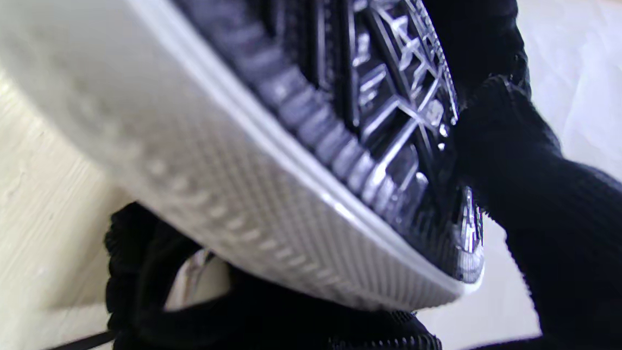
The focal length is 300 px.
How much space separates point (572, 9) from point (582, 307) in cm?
91.9

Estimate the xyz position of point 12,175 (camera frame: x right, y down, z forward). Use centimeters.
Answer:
(-19.2, 0.1, 18.3)

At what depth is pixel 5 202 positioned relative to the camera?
0.599 ft

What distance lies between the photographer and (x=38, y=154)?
19.8cm

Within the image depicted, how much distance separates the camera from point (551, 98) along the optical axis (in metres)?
0.584

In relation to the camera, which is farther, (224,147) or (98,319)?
(98,319)

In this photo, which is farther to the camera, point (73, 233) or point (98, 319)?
point (98, 319)

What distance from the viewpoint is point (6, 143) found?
0.175 metres

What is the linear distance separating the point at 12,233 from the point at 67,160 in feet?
0.199

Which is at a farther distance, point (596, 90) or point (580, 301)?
point (596, 90)

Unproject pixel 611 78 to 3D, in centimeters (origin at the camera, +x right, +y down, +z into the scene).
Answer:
(60.3, -19.4, 59.9)

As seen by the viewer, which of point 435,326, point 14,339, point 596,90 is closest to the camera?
point 14,339

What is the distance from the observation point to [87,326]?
300 millimetres

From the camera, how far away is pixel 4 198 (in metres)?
0.181

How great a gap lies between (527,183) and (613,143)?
2.316 feet

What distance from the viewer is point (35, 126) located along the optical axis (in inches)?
7.50

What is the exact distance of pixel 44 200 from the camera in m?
0.211

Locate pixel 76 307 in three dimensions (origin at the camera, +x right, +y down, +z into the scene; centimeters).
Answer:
(-22.6, 12.8, 27.6)

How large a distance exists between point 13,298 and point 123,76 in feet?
0.893

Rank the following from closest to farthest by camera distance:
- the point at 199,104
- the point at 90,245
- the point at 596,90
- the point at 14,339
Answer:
the point at 199,104, the point at 14,339, the point at 90,245, the point at 596,90

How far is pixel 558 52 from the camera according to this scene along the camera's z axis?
2.063 ft

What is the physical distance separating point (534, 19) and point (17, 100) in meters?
0.887

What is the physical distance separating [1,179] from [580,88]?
0.850 meters
